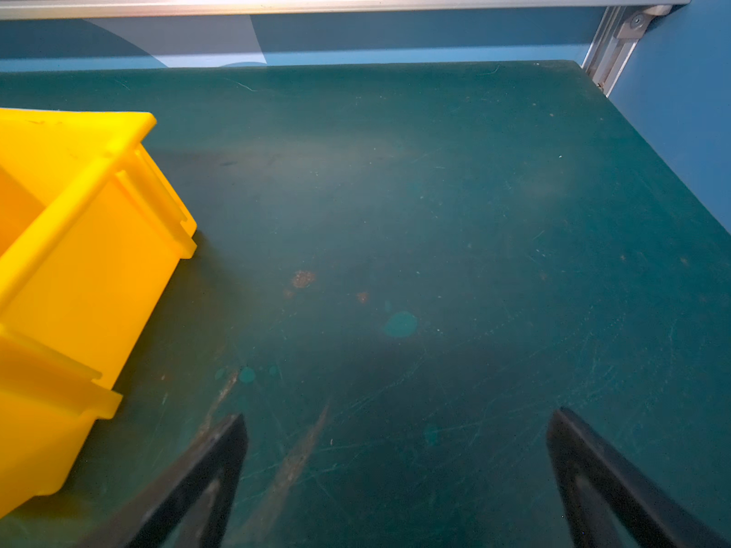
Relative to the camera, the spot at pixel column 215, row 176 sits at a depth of 25.8 centimetres.
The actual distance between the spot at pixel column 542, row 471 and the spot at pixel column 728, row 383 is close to 11.4 centimetres.
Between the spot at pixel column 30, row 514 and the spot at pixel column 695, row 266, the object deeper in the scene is the spot at pixel column 695, row 266.
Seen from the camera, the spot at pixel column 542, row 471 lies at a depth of 13.8 centimetres.
